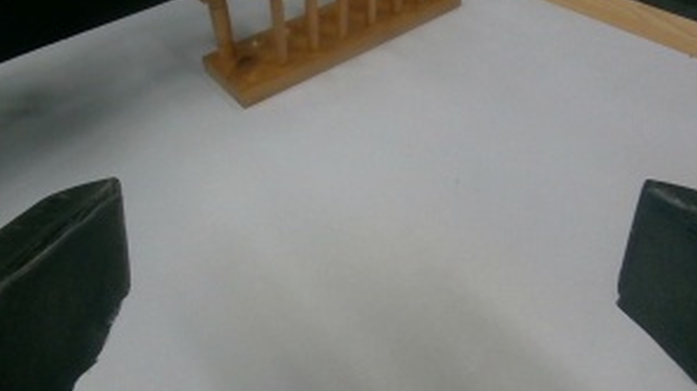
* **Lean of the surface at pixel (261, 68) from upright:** 89 deg
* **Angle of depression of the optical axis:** 48 deg
